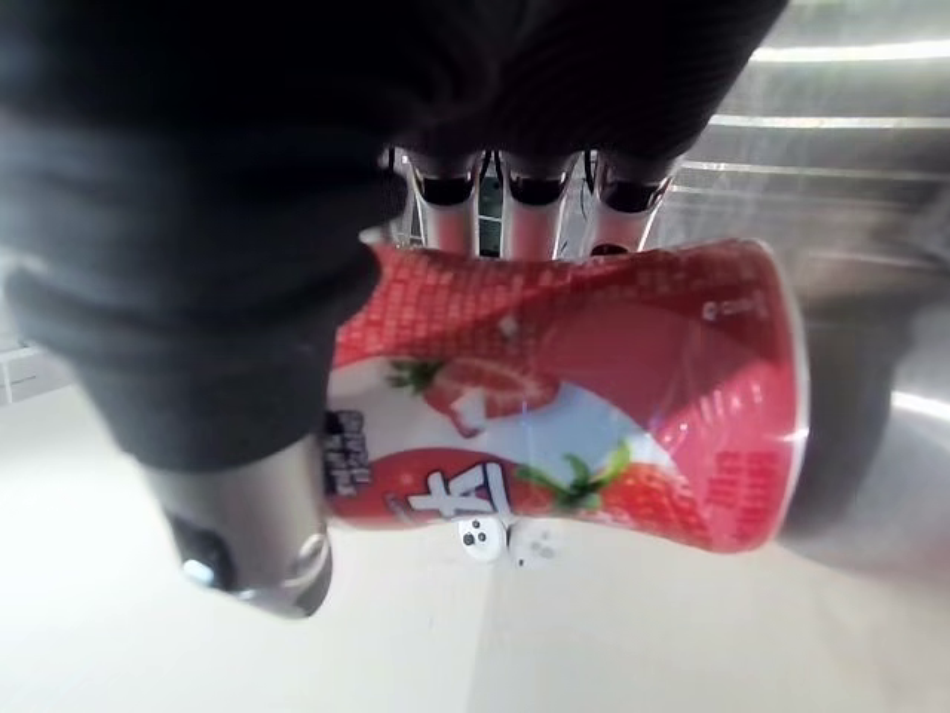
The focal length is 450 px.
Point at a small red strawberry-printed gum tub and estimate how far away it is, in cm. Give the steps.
Location: (621, 392)
Edge pixels: (564, 263), (564, 516)
Apparent size = 516 - 263 = 253 px
Actual size ~ 5.2 cm
Distance = focal length * actual size / apparent size = 450 * 5.2 / 253 = 9.2 cm
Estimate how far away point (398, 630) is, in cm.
49.5
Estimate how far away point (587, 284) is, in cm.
9.2
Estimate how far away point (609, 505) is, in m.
0.088
